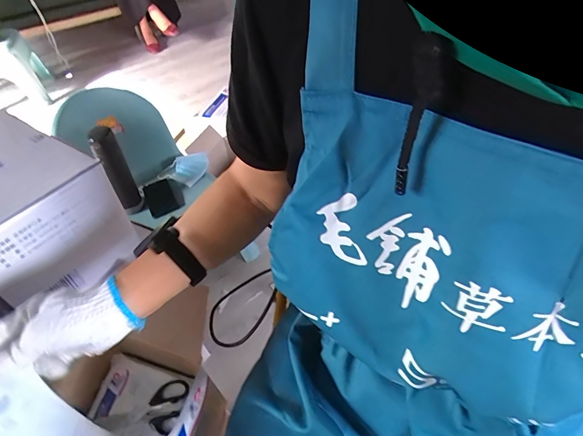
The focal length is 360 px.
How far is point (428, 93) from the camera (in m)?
0.17
